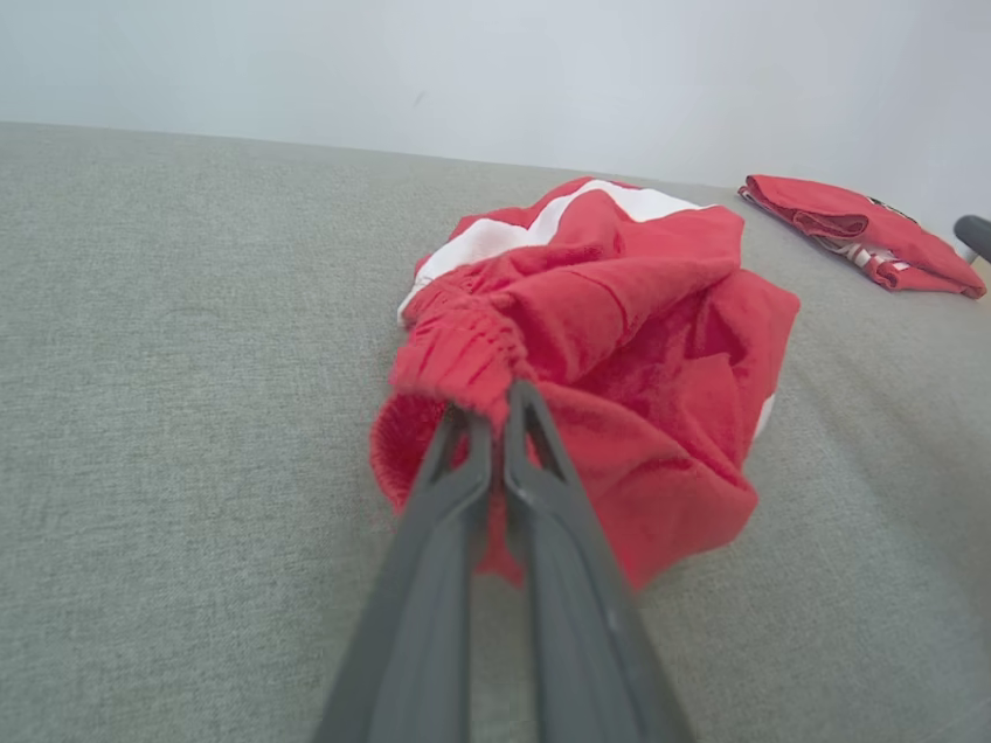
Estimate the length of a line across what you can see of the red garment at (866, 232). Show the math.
True size ~ 19.1 cm
Opposite edges: (780, 177), (959, 292)
Apparent size = sqrt((959 - 780)**2 + (292 - 177)**2) = 213 px
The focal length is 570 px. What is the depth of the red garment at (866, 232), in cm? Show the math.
Depth = focal length * true size / apparent size = 570 * 19.1 / 213 = 51.1 cm
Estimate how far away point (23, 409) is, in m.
0.186
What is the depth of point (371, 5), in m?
0.549
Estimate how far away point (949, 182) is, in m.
0.999
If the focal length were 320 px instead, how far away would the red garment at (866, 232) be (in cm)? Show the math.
Depth = focal length * true size / apparent size = 320 * 19.1 / 213 = 28.7 cm
